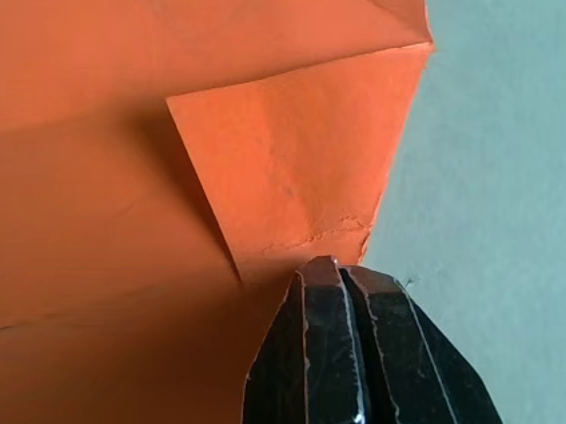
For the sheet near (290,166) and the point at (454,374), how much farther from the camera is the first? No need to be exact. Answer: Approx. 46 mm
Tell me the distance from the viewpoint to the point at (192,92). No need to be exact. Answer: Approx. 116 mm
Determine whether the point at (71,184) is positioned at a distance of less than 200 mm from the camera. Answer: Yes
